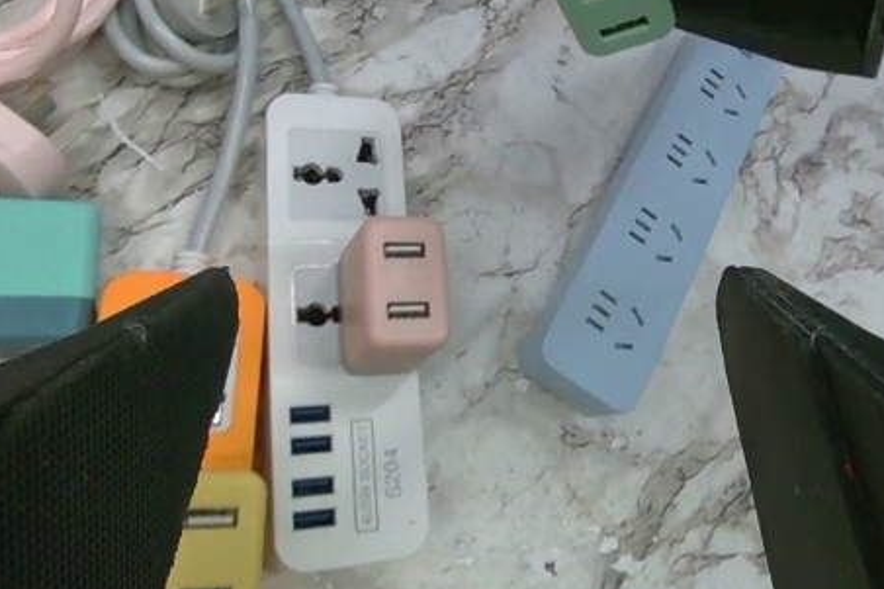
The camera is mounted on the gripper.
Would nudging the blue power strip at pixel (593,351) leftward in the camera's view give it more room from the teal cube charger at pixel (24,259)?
No

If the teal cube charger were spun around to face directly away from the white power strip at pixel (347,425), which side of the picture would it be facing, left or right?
Left

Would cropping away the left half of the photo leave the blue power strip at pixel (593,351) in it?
Yes

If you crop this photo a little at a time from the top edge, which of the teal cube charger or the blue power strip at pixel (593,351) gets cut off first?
The teal cube charger

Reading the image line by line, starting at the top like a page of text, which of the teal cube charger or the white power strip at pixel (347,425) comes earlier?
The teal cube charger

